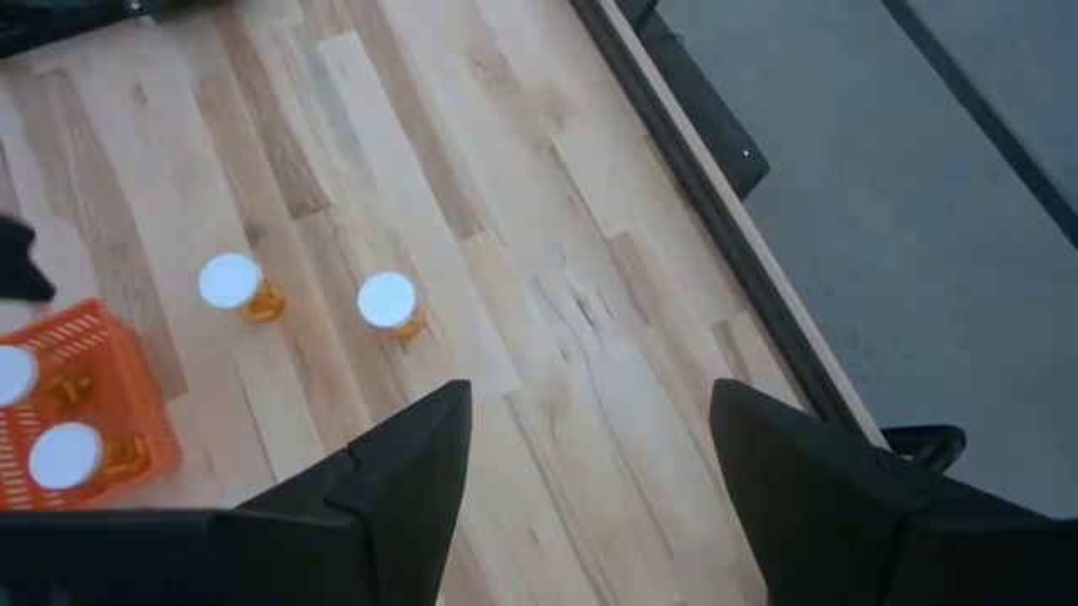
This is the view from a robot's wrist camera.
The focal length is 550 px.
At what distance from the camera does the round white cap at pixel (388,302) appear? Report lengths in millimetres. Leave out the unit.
430
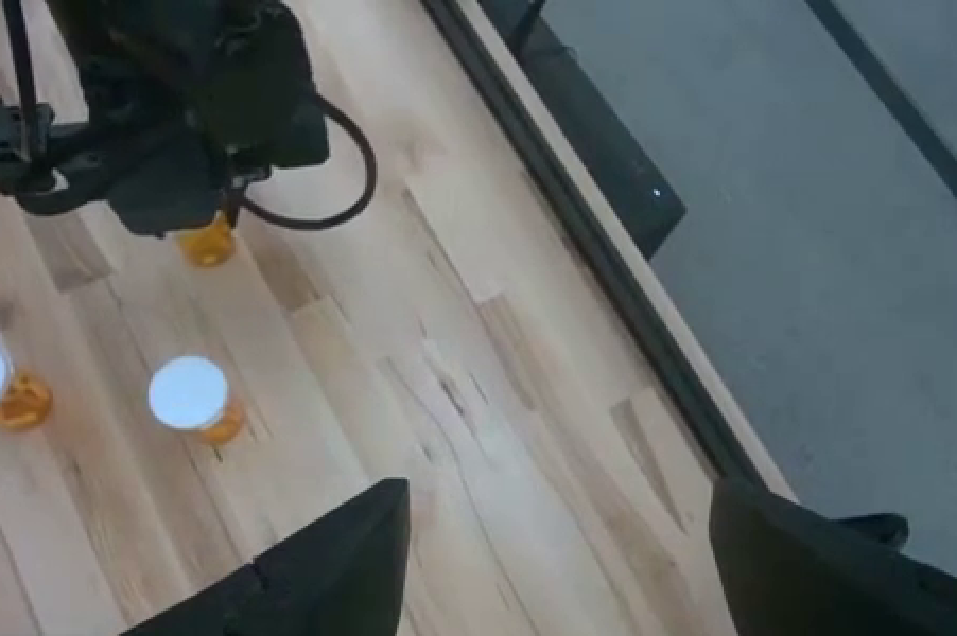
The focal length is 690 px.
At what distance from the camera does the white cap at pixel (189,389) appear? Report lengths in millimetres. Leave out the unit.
412
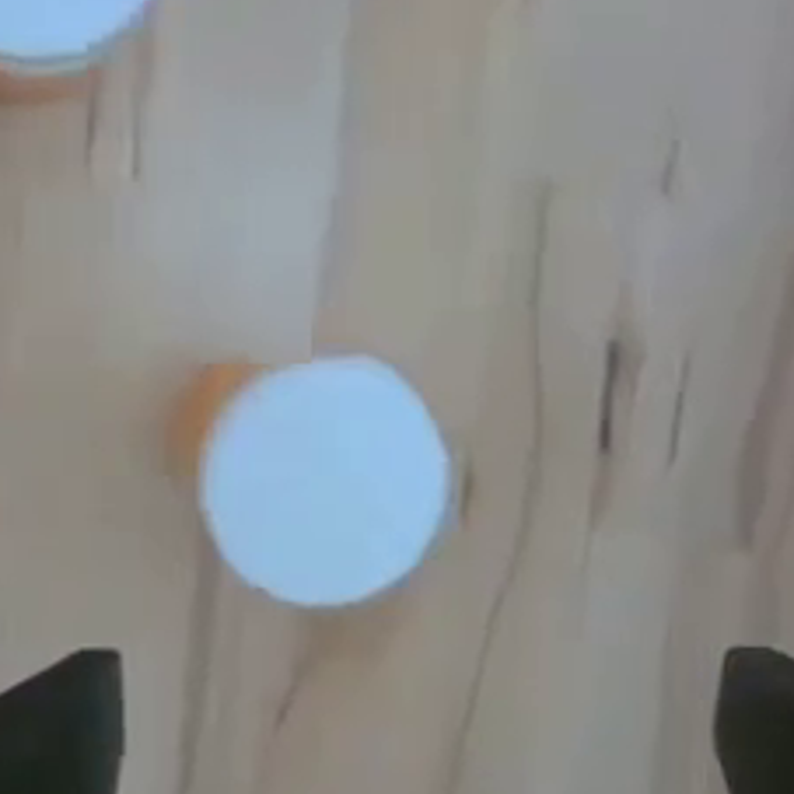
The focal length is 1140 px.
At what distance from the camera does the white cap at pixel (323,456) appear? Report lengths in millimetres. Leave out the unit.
200
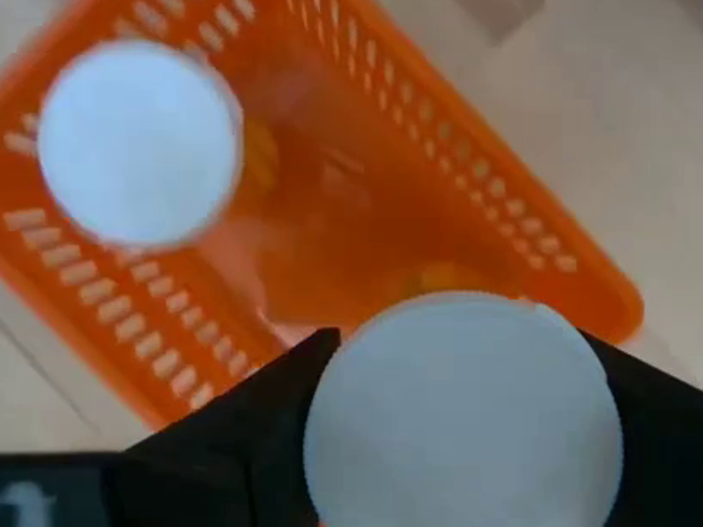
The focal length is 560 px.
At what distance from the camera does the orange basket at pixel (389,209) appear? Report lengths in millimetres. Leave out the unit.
189
